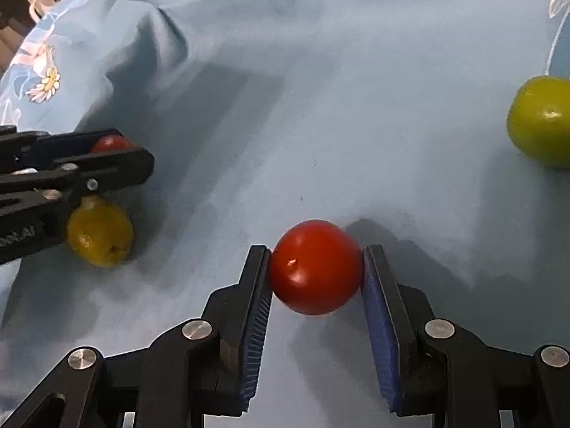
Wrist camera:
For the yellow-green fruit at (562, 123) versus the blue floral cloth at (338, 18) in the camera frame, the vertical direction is down.
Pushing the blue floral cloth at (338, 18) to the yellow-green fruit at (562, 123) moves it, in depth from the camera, closer
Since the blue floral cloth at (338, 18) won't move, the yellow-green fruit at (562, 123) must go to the left in the image to meet it.
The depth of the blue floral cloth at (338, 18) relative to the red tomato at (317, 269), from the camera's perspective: farther.
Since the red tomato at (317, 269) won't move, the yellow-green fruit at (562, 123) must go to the left in the image to meet it.
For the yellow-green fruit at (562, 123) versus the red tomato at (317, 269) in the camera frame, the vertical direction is up.
